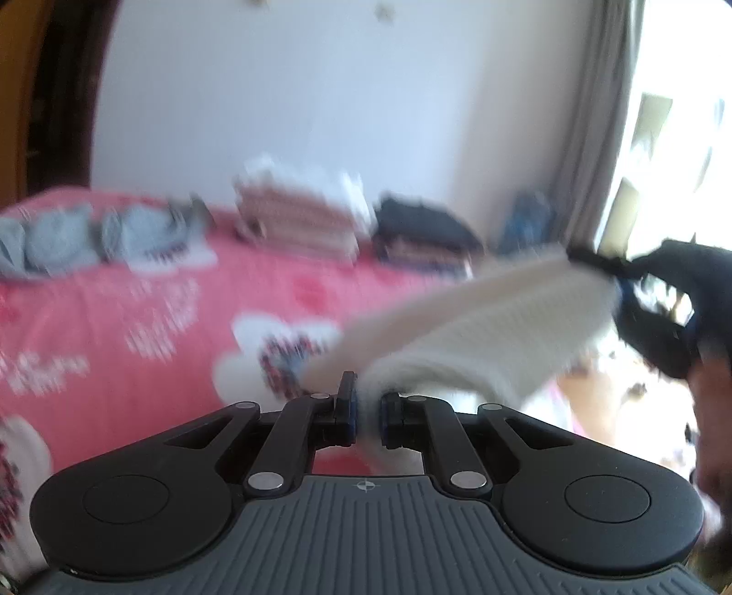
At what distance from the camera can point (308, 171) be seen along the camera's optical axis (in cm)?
78.2

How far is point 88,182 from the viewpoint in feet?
4.555

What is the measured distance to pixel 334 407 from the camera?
102 mm

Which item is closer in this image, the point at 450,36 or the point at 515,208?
the point at 450,36

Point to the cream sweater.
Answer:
[480,321]

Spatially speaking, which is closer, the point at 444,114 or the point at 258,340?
the point at 258,340

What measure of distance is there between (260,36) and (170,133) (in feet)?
2.110

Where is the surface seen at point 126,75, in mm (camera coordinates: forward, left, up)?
(1147, 1250, 1166)

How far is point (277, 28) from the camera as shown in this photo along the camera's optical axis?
1.175m

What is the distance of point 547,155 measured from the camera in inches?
62.65

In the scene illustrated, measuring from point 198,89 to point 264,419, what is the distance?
1.765 m

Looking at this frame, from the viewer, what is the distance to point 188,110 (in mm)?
1318

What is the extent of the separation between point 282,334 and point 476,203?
151.5 cm

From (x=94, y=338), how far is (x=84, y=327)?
1.30 inches

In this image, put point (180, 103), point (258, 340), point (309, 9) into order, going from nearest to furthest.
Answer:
point (258, 340) < point (309, 9) < point (180, 103)

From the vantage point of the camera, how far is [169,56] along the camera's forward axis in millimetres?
1148

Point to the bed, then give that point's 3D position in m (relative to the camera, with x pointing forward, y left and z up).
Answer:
[114, 321], at (0.400, 0.367, -0.029)

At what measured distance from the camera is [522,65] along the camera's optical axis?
1.336 m

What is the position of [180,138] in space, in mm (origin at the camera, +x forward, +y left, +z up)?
(1382, 930, 806)
